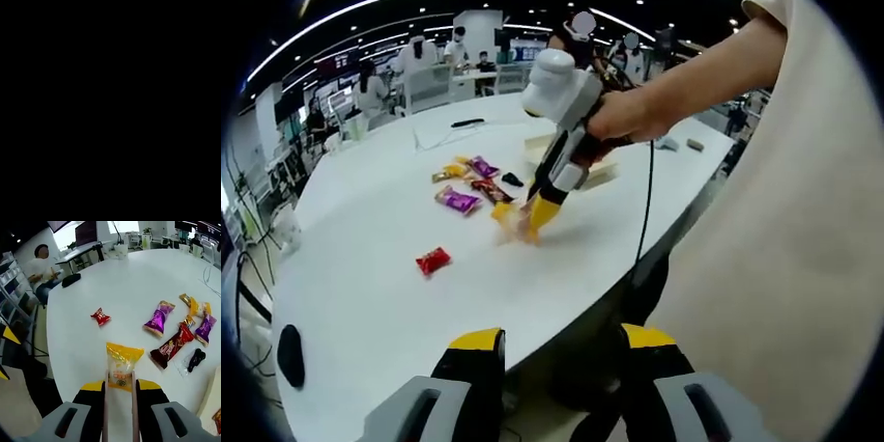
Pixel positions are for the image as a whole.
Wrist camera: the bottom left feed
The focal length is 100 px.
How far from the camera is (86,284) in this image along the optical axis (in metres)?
0.334

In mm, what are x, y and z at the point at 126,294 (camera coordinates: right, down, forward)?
(41, -99, 244)

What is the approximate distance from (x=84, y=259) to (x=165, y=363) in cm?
365.3

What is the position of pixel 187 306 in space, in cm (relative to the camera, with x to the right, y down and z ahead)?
(18.6, -6.6, 17.9)

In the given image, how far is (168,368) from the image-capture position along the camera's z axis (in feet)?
0.431

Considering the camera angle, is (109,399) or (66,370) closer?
(109,399)

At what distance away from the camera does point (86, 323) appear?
0.226 metres

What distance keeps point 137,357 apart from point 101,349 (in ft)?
0.256

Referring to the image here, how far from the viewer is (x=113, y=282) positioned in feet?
0.959

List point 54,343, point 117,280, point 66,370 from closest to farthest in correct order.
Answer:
point 66,370, point 54,343, point 117,280

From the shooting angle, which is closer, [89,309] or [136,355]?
[136,355]

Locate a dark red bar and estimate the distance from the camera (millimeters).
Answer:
(172,345), 136 millimeters

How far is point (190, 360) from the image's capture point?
123 mm

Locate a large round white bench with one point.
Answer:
[156,290]

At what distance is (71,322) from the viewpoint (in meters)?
0.242

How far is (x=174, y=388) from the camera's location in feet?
0.363

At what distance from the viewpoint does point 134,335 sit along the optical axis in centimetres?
17.8

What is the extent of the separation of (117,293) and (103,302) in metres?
0.046

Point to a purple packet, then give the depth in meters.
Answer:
[158,318], 0.165 meters

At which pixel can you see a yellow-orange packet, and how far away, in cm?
[196, 306], 15.2 cm

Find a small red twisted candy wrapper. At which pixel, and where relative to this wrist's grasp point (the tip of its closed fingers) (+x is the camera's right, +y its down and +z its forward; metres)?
(100, 316), offset (-0.046, -0.091, 0.084)

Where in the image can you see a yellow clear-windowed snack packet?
(121, 366)

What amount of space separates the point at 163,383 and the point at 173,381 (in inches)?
0.72
